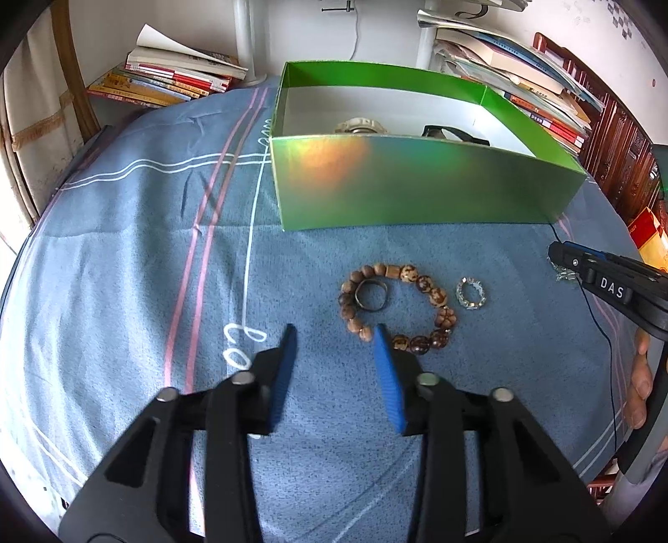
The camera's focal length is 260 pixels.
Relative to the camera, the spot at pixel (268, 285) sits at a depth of fifteen centimetres.
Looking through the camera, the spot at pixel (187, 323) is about thirteen centimetres away.
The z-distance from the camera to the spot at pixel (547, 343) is thirteen centimetres.
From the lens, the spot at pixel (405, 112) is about twenty-nine centimetres away.
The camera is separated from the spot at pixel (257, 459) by ten centimetres.
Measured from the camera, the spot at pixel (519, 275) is sixteen centimetres away.
